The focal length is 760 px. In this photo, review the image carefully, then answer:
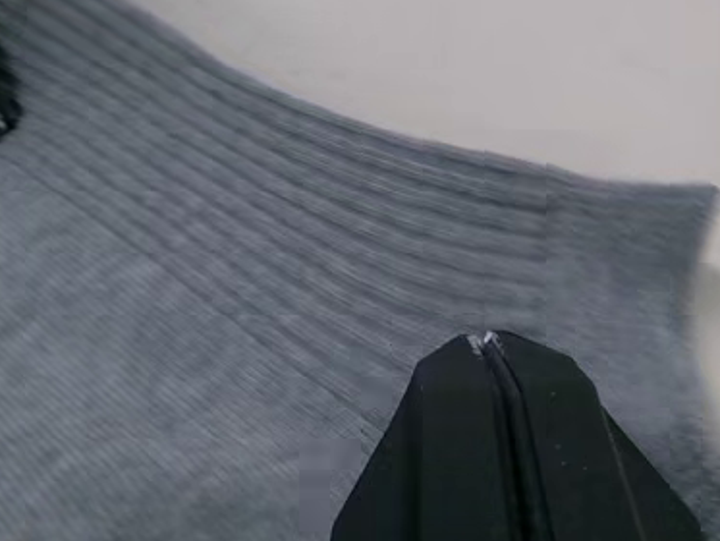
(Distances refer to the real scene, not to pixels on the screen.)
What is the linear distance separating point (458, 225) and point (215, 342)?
0.126 ft

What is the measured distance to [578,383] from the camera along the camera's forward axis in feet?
0.249

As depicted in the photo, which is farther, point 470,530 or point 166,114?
point 166,114

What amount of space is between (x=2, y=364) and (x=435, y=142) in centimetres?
7.1

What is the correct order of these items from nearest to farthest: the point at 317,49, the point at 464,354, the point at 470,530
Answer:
1. the point at 470,530
2. the point at 464,354
3. the point at 317,49

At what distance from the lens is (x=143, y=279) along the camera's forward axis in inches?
4.63

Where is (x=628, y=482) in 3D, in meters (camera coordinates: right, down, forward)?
(0.023, 0.018, 0.064)

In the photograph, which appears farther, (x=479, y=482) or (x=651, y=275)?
(x=651, y=275)

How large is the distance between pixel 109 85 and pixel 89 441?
7.0 centimetres

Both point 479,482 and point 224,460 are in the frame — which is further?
point 224,460

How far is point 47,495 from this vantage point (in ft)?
0.321

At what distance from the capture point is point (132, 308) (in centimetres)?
11.5

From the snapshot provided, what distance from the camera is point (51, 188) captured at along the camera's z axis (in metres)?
0.133

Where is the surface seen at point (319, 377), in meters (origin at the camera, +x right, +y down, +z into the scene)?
(-0.005, 0.015, 0.103)

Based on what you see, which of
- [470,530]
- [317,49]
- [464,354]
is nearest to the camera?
[470,530]

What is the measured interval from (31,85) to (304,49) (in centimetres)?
5.5

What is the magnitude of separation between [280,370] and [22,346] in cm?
4.0

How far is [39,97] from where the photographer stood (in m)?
0.144

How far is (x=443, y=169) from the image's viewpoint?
4.36 inches

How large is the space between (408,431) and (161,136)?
0.082 m

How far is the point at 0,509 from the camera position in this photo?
3.87 inches

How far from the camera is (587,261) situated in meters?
0.100

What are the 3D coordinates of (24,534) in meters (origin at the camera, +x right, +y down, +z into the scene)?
(-0.041, 0.033, 0.096)
